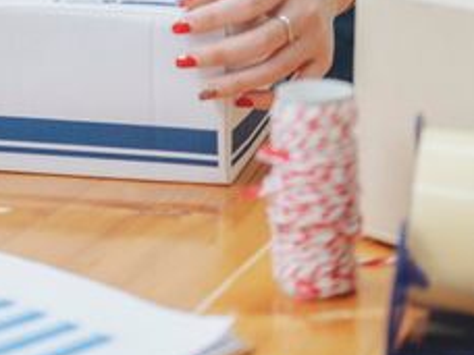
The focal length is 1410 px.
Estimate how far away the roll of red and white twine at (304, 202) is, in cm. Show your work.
Endpoints: (306, 79), (314, 299)
Actual span ≈ 13.0 cm
Span in the image = sqrt((314 - 306)^2 + (299 - 79)^2) = 220 px
Distance = focal length * actual span / span in the image = 1410 * 13.0 / 220 = 83.3 cm
